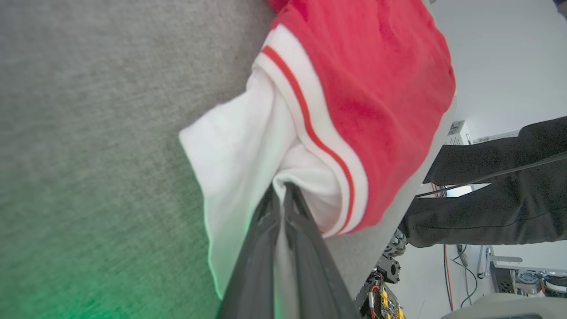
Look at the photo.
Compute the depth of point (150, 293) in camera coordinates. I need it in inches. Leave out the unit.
3.1

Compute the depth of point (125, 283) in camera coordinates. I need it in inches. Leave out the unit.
3.0

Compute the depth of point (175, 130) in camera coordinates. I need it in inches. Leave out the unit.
3.6

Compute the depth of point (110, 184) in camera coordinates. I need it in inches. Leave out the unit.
3.0

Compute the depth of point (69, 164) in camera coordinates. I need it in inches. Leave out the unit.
2.8

